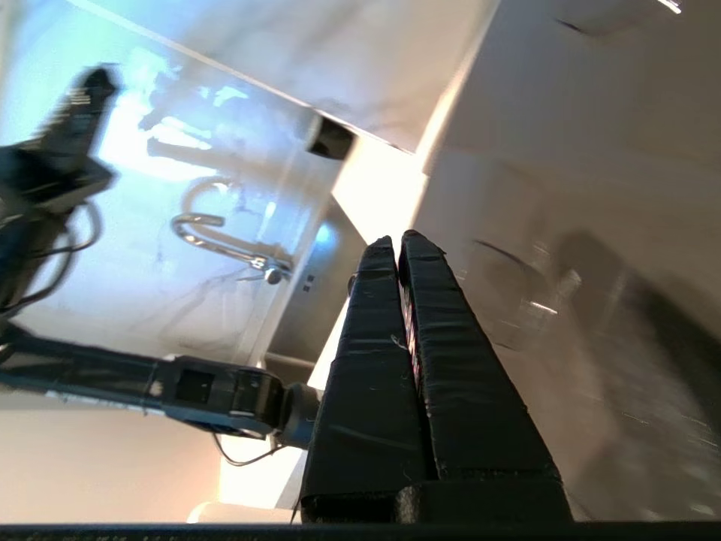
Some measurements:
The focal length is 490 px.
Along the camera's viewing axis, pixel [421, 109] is 689 mm out.
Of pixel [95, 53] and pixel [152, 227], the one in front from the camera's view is pixel [95, 53].
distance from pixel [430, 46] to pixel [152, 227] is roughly 910 mm
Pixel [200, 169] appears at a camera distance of 1236 mm.
